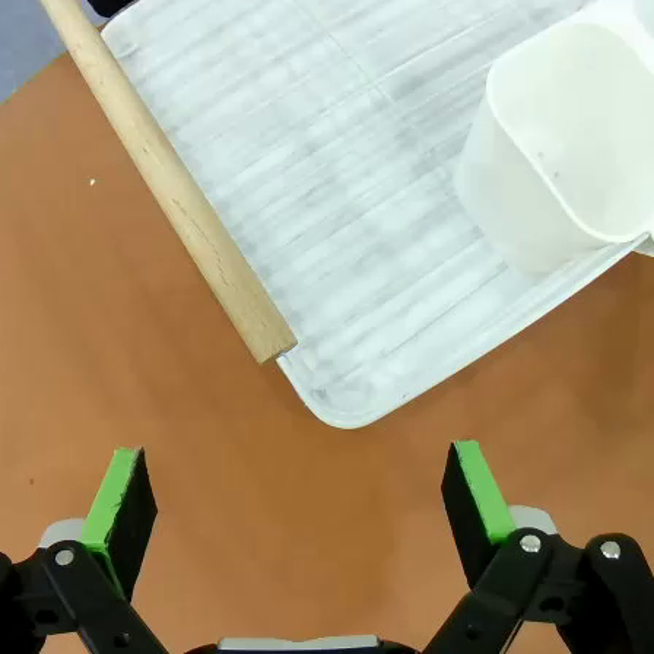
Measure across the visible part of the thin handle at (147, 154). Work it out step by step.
Physical size ~ 1.4 cm
Opposite edges: (135, 163), (169, 141)
Size in the image = sqrt((169 - 135)**2 + (163 - 141)**2) = 40 px
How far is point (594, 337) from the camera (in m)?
0.274
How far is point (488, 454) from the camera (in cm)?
27.3
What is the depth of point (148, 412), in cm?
30.5
